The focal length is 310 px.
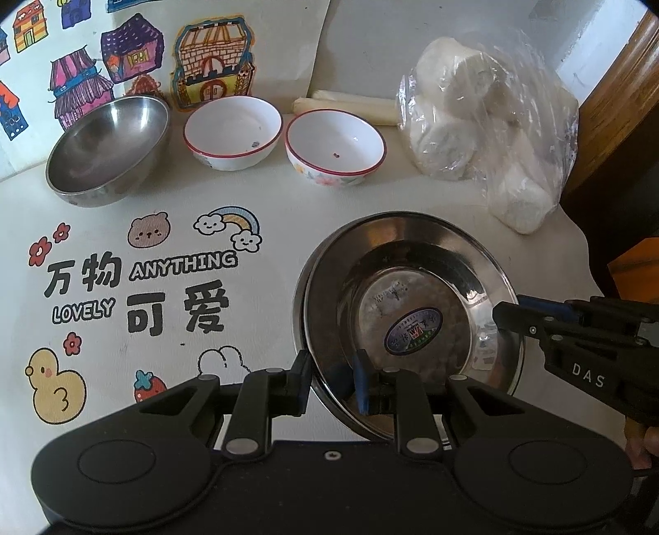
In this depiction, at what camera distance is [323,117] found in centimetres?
26.4

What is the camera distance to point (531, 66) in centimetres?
18.7

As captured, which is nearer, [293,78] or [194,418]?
[194,418]

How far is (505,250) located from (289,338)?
0.233 meters

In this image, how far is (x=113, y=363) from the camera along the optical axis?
17.6cm

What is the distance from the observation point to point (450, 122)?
0.239 metres

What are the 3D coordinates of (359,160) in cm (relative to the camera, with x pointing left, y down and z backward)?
(-2.6, -11.6, -27.5)

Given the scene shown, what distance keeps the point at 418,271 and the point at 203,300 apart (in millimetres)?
155

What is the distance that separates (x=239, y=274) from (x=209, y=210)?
6.7 centimetres

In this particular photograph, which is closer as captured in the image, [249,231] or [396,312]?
[396,312]

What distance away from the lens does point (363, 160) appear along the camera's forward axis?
0.889 ft

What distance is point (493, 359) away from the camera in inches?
7.28

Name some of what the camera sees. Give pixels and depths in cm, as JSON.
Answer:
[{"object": "shiny steel plate", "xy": [412, 329], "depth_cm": 19.5}, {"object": "steel bowl", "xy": [107, 152], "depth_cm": 21.3}, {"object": "printed tablecloth", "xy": [144, 288], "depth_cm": 20.3}, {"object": "white roll", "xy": [350, 109], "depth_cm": 29.3}]

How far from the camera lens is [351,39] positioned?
0.774 feet

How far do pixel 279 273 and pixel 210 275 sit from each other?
0.172 ft

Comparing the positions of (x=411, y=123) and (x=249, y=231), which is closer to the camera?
(x=249, y=231)

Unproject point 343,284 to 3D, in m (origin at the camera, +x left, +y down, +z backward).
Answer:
(-0.007, 0.001, -0.188)

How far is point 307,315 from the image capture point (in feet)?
0.543
